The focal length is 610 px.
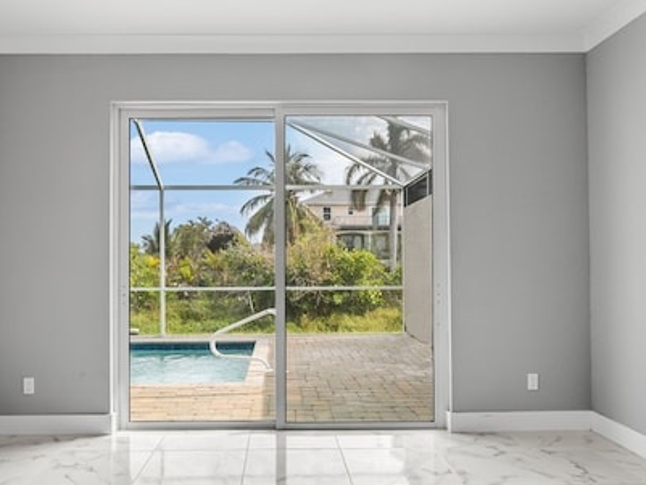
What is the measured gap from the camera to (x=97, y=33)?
12.7ft

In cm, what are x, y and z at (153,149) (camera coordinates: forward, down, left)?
(413, -64, 116)

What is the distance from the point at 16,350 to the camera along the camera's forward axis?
12.5 ft

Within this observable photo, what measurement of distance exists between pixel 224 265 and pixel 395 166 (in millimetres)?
1339

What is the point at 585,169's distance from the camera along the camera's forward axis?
4.15 m

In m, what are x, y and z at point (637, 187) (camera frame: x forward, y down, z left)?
(3.61, -0.31, -1.78)

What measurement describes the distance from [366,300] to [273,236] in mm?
766

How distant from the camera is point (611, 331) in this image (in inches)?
153

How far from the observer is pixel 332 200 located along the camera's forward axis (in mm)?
4151

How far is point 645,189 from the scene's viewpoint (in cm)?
354

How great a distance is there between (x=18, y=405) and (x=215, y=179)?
77.2 inches

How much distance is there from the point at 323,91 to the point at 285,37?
41cm

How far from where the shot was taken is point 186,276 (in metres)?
4.11

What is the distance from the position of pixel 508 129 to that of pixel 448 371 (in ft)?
5.39

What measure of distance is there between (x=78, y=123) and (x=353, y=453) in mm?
2713

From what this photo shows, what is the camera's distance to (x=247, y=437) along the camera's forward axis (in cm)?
383

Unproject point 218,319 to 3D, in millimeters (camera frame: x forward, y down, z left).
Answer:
(4135, 532, 722)

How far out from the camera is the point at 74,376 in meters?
3.84
